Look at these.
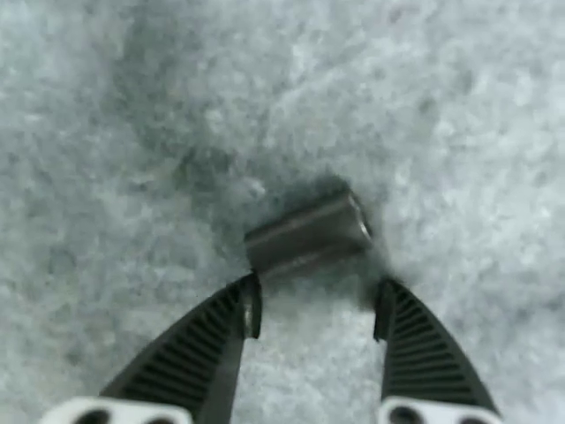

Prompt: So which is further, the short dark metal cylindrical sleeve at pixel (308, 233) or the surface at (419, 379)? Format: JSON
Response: {"value": "short dark metal cylindrical sleeve at pixel (308, 233)"}

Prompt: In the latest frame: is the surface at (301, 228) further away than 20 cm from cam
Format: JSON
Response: {"value": false}

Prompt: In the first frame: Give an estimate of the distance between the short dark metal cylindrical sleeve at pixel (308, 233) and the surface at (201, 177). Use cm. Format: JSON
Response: {"value_cm": 3.8}

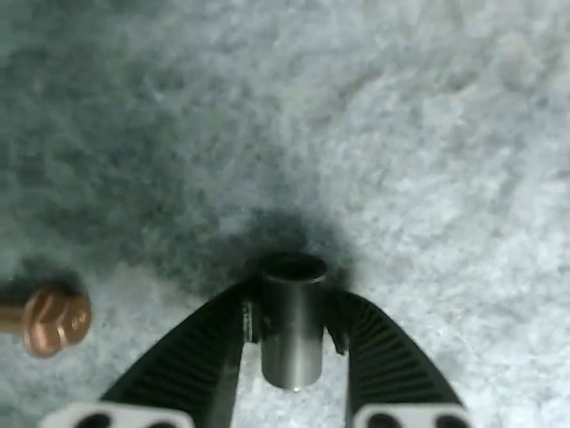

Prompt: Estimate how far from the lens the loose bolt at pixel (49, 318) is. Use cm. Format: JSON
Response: {"value_cm": 10.7}

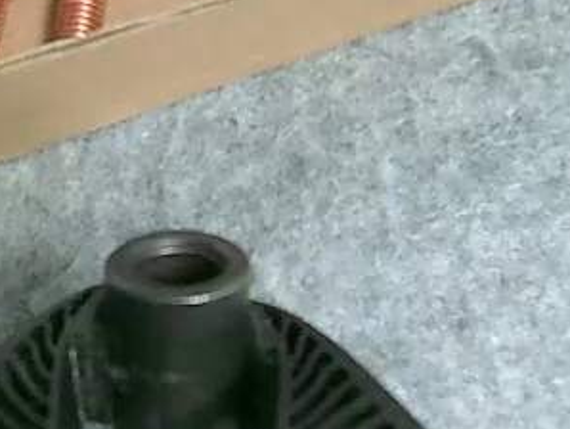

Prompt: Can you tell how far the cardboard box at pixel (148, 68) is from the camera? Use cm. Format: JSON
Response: {"value_cm": 15.7}

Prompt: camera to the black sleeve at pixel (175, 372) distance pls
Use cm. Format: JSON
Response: {"value_cm": 11.4}

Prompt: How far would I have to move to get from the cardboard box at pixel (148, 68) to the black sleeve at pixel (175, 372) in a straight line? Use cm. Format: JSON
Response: {"value_cm": 6.5}

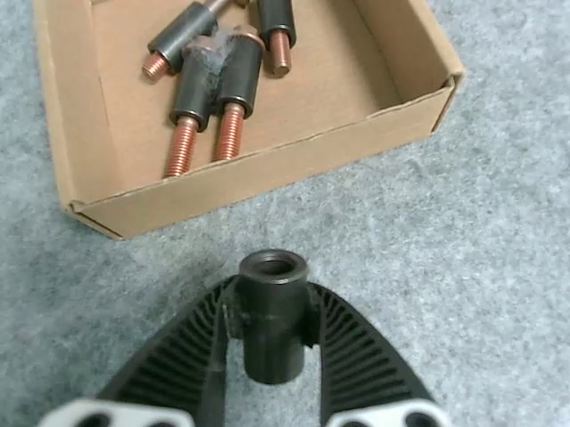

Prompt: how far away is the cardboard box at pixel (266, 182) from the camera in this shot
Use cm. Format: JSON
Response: {"value_cm": 17.0}

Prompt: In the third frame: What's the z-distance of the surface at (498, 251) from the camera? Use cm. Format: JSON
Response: {"value_cm": 16.4}

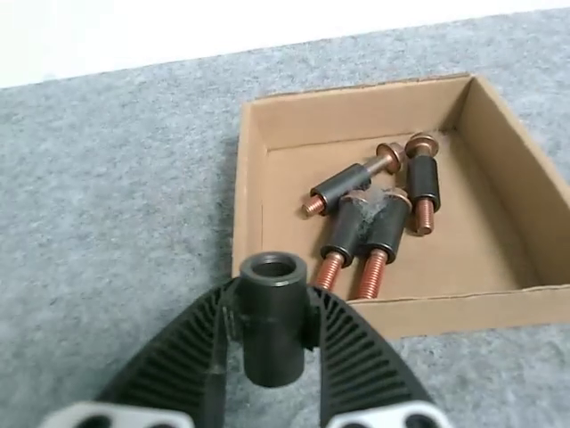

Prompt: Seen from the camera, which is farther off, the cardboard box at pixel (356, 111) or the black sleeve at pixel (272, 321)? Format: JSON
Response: {"value": "cardboard box"}

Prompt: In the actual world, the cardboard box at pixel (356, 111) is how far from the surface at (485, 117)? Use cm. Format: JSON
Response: {"value_cm": 7.7}

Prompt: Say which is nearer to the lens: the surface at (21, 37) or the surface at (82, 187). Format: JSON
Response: {"value": "surface at (82, 187)"}

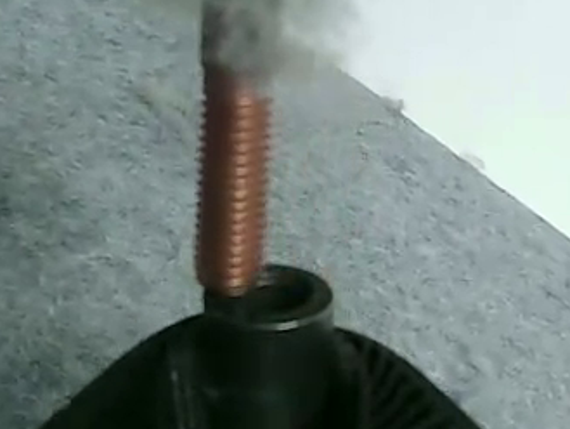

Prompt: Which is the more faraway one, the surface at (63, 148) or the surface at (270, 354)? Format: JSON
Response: {"value": "surface at (63, 148)"}

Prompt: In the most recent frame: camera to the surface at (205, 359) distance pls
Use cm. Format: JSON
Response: {"value_cm": 11.5}

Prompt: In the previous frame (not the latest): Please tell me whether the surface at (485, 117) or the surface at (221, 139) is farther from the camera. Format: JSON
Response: {"value": "surface at (221, 139)"}

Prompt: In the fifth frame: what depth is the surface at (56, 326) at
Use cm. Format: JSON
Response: {"value_cm": 20.4}

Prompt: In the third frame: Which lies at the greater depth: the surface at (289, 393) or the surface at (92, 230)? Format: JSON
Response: {"value": "surface at (92, 230)"}

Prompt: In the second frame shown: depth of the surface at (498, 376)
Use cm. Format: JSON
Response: {"value_cm": 12.0}

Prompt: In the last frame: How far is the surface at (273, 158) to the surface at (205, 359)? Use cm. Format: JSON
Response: {"value_cm": 27.3}

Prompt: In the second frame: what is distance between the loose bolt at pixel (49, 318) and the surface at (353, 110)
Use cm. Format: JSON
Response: {"value_cm": 9.5}

